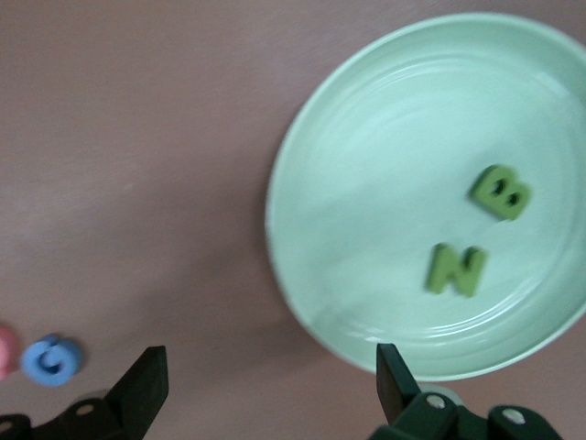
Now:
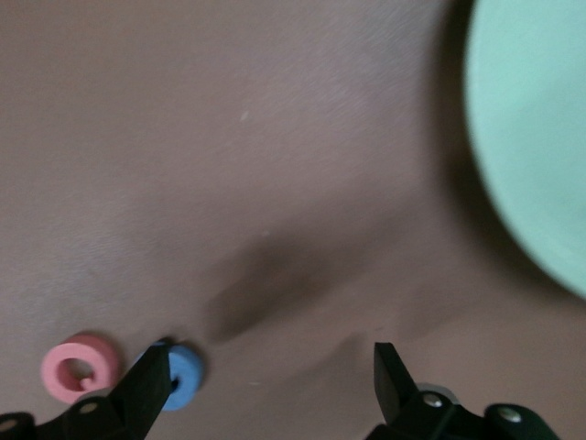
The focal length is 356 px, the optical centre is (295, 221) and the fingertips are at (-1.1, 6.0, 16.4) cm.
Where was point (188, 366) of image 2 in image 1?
[70, 354]
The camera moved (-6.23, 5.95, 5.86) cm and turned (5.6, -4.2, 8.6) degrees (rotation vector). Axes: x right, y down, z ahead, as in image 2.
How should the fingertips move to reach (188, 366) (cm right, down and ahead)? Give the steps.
In image 1: (70, 354)
Lens distortion: small
Without the rotation = (70, 354) rotated by (-5.6, 4.2, -8.6) degrees = (120, 420)
Parallax in x = 120 - 188 = -68 px
Pixels from centre = 120 - 295 = -175 px
Depth = (focal length * move right - pixels from centre * move ahead) / parallax = (356 * (-6.23) - (-175) * 5.86) / (-68) = (-2217.88 - (-1025.5)) / (-68) = -1192.38 / (-68) = 17.5 cm
Right of the camera = (x - centre x) * depth / focal length = (188 - 295) * 17.5 / 356 = -5.3 cm
Down from the camera = (y - centre y) * depth / focal length = (366 - 221) * 17.5 / 356 = 7.1 cm
From the fingertips = (right, down, depth) - fingertips = (-5.3, 7.1, 17.5) - (-1.1, 6.0, 16.4) = (-4.2, 1.1, 1.1) cm
Between the fingers? maybe
